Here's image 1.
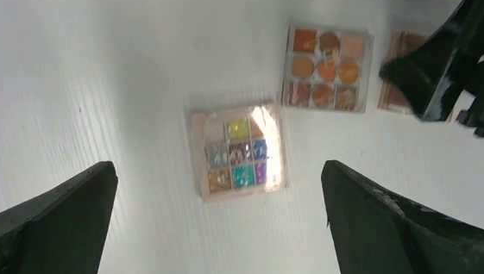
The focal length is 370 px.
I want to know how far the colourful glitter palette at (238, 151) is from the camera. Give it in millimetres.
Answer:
It's 299 mm away.
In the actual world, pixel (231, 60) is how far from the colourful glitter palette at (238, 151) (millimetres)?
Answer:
About 72 mm, straight-line.
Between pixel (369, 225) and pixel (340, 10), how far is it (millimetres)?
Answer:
~242 mm
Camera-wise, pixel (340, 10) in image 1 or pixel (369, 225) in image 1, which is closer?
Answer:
I'd say pixel (369, 225) in image 1.
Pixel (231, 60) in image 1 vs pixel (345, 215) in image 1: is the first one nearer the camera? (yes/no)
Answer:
No
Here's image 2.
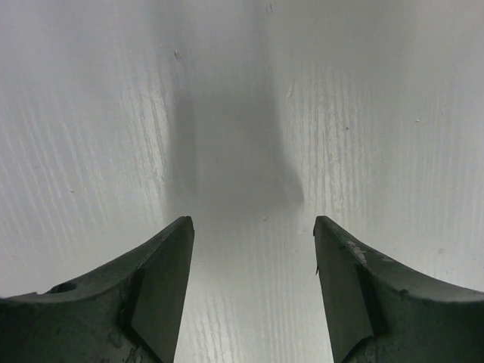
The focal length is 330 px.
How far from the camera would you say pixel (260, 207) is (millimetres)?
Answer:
164 mm, roughly.
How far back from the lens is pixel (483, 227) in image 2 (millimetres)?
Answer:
Maybe 171 mm.
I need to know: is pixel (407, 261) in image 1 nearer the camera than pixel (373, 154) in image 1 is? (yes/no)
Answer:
Yes
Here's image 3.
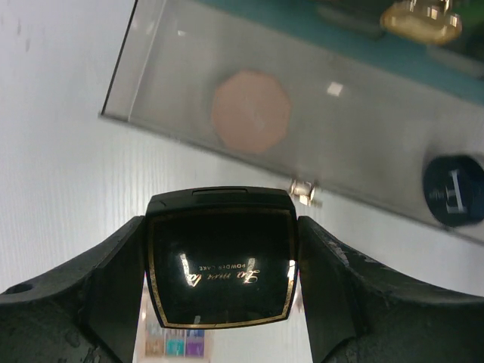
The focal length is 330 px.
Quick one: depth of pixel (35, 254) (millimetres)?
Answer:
Somewhere near 293 mm.
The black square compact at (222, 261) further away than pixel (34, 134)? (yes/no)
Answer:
No
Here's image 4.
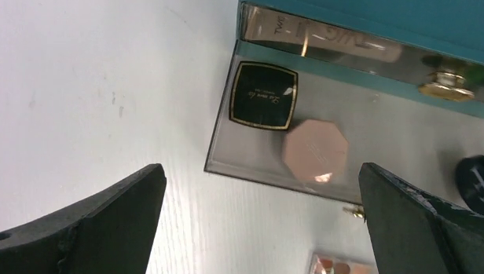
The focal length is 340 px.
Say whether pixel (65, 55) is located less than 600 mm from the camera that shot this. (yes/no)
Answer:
Yes
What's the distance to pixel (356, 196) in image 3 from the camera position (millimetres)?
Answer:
That's 316 mm.
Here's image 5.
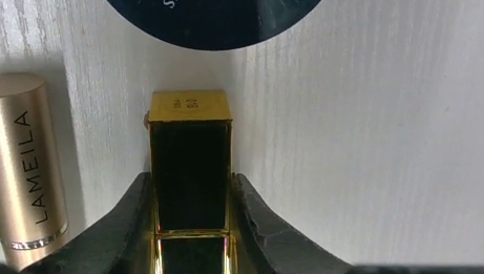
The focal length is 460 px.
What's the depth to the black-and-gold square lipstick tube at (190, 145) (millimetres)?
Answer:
Somewhere near 122 mm.
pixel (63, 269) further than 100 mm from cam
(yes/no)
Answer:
No
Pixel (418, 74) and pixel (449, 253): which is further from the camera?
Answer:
Pixel (449, 253) is more distant.
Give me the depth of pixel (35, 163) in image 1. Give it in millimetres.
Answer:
I'd estimate 264 mm.
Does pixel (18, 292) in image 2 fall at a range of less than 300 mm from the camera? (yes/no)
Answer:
Yes
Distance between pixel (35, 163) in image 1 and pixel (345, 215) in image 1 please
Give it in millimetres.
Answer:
About 232 mm apart.
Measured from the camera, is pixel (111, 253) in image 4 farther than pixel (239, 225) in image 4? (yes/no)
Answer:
No
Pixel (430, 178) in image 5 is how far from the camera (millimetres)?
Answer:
Approximately 167 mm.
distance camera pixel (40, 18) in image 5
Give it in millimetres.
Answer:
Around 122 mm.
